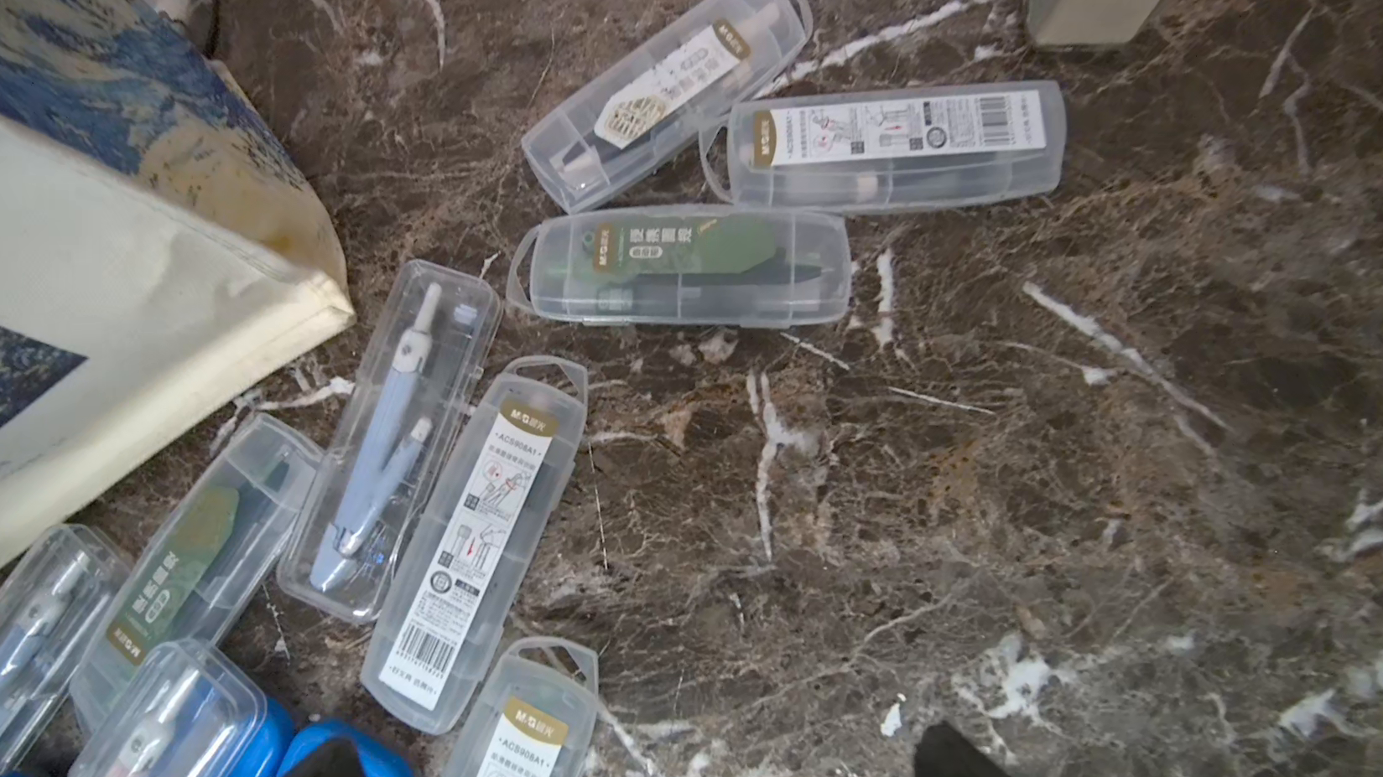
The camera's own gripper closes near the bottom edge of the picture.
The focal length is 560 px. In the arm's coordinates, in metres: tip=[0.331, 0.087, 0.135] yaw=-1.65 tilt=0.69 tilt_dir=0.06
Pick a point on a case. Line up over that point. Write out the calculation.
Case: pixel (434, 641)
Going straight down, the gripper lands at: (677, 657)
Gap right in the image ≈ -0.089 m
Gap up in the image ≈ 0.006 m
Image right, in the arm's axes = (cos(yaw), sin(yaw)) = (cos(-1.65), sin(-1.65)) = (-0.079, -0.997)
Image up, in the arm's axes = (-sin(yaw), cos(yaw)) = (0.997, -0.079)
Move = gap right × image right + gap up × image up = -0.089 × (-0.079, -0.997) + 0.006 × (0.997, -0.079) = (0.013, 0.088) m
Target = tip + move = (0.331, 0.087) + (0.013, 0.088) = (0.344, 0.175) m
Length of the move = √(0.013² + 0.088²) = 0.089 m
Lined up before moving (within 0.02 m)? 0.089 ≥ 0.02, so no
